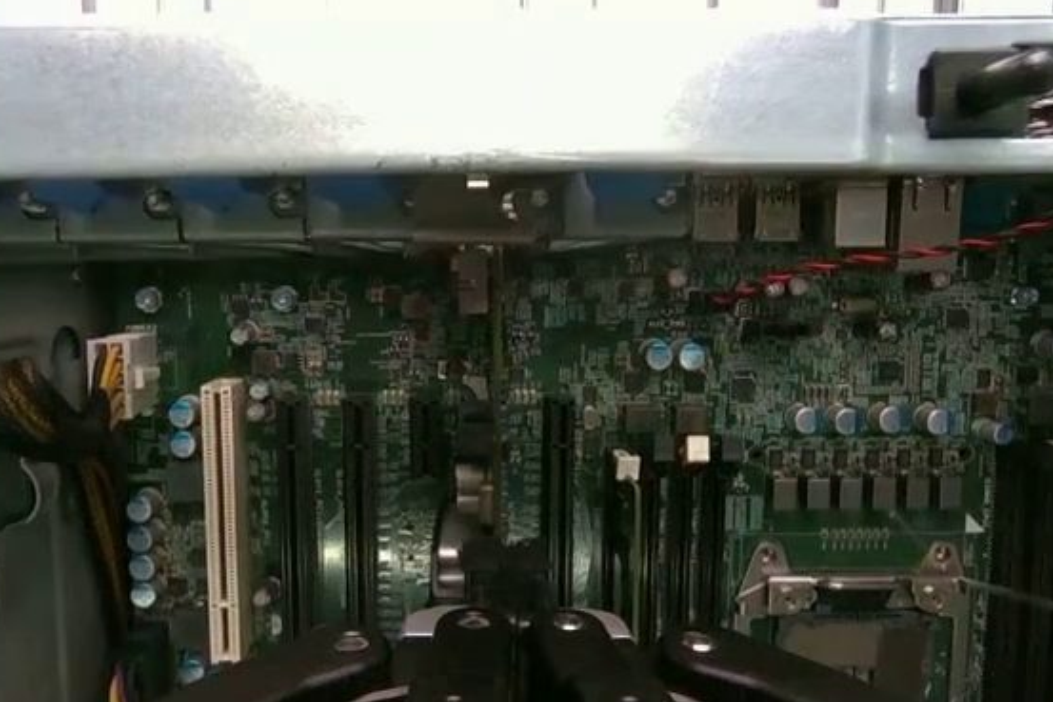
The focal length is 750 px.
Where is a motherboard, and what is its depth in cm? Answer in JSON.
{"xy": [764, 459], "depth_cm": 23.6}
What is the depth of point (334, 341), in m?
0.232
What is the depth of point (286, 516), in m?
0.234
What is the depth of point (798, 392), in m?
0.234
